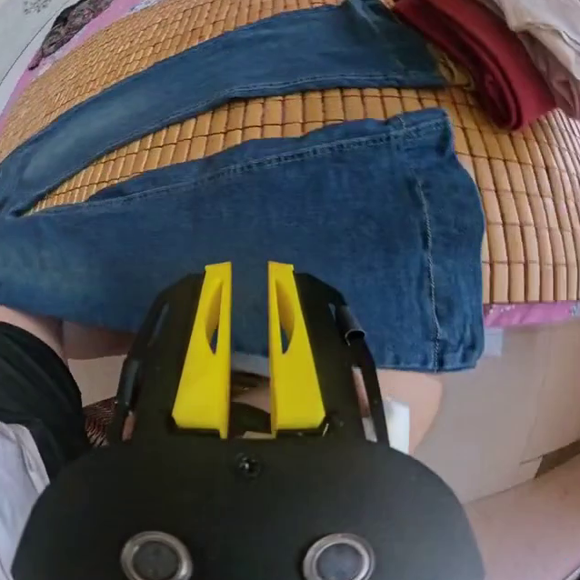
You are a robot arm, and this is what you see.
camera depth of pixel (184, 111) - 294 millimeters
more distant of pixel (425, 139) / pixel (63, 369) - pixel (63, 369)
est. distance pixel (425, 139) to pixel (85, 84) - 755 millimeters
distance pixel (184, 111) to pixel (97, 155) - 184 millimeters
